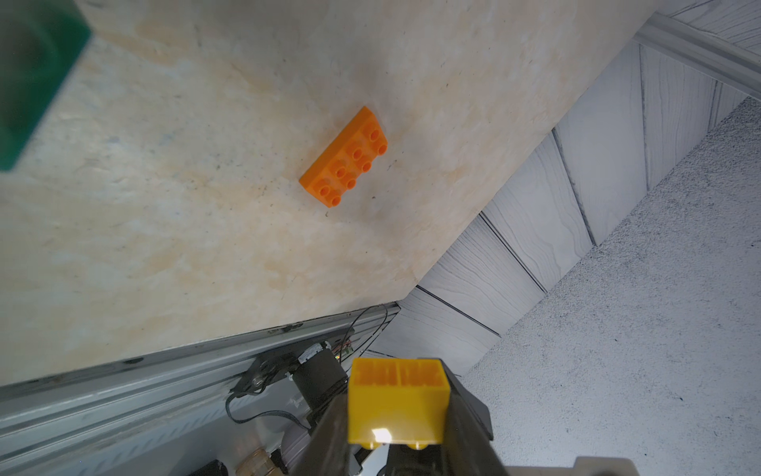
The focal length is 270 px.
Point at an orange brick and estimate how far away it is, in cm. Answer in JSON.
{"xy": [360, 142], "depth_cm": 17.8}
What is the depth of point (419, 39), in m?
0.17
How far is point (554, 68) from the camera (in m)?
0.34
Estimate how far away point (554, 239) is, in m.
0.59
